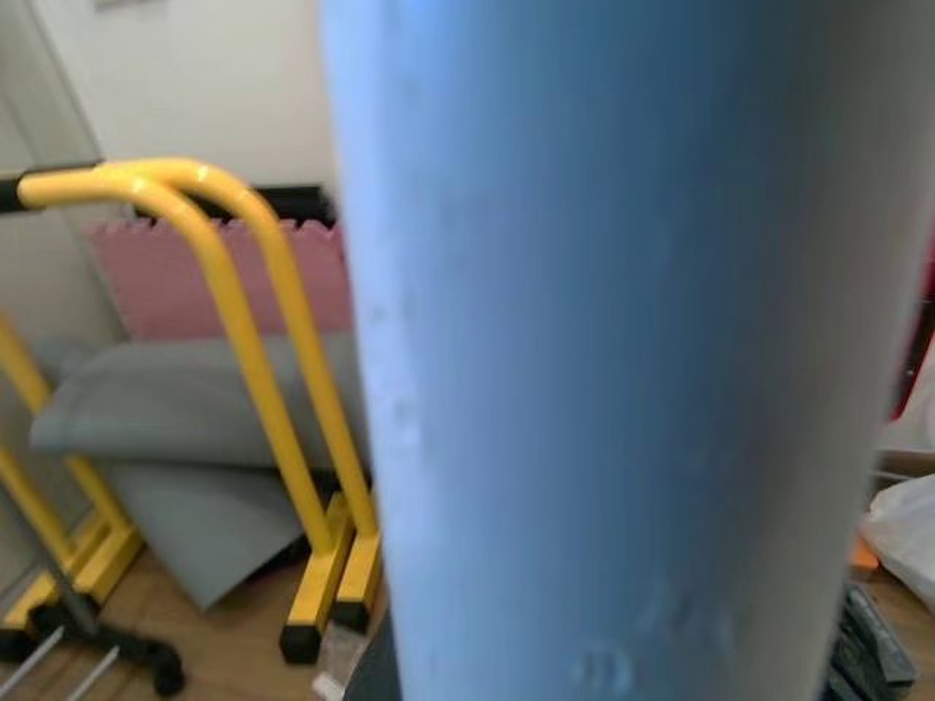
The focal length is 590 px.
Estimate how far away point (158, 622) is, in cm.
91.1
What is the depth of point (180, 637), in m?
0.887
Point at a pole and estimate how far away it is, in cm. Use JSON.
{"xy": [637, 218], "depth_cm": 4.2}
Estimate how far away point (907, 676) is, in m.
0.717
